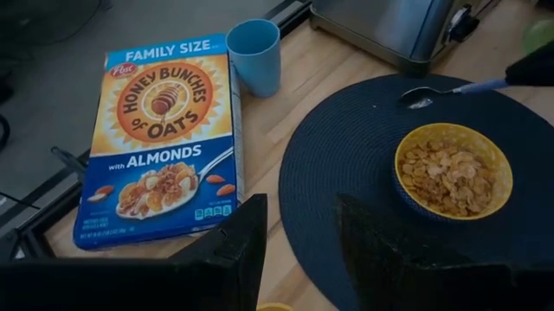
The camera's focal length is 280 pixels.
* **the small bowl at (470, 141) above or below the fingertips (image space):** above
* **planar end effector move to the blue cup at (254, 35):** left 5 cm / up 9 cm
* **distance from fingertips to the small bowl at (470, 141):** 32 cm
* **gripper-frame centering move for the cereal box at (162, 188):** left 16 cm / down 10 cm
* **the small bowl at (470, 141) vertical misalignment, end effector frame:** down 4 cm
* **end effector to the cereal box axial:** 22 cm
